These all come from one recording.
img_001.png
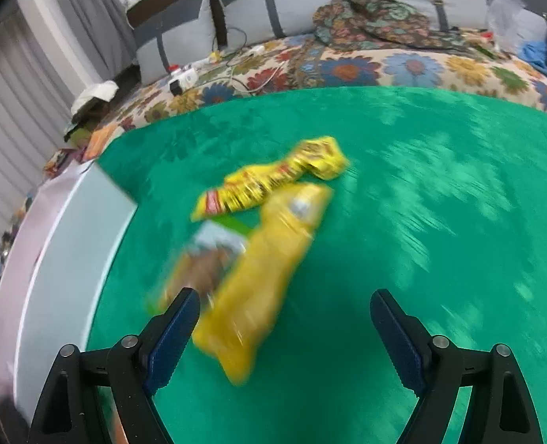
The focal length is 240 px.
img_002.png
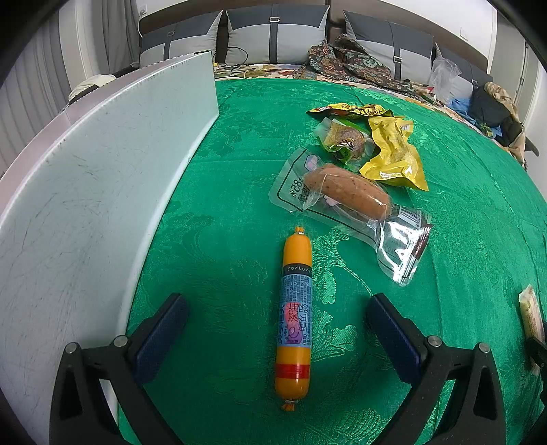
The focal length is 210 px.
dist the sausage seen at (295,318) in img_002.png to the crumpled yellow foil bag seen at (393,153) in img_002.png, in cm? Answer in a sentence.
Measured point to point, the sausage seen at (295,318) in img_002.png and the crumpled yellow foil bag seen at (393,153) in img_002.png are 17.5 cm apart.
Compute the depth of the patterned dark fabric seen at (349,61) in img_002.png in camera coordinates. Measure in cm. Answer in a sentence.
Relative to the camera, the patterned dark fabric seen at (349,61) in img_002.png sits at a depth of 72.9 cm.
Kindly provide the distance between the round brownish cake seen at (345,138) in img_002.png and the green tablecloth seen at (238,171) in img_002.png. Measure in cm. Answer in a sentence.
The Euclidean distance from the round brownish cake seen at (345,138) in img_002.png to the green tablecloth seen at (238,171) in img_002.png measures 10.1 cm.
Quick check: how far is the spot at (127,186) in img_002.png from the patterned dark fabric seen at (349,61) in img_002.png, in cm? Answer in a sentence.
The patterned dark fabric seen at (349,61) in img_002.png lies at a distance from the spot at (127,186) in img_002.png of about 112.8 cm.
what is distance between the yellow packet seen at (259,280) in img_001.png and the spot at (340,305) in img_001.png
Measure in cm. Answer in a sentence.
Between the yellow packet seen at (259,280) in img_001.png and the spot at (340,305) in img_001.png, the distance is 6.2 cm.
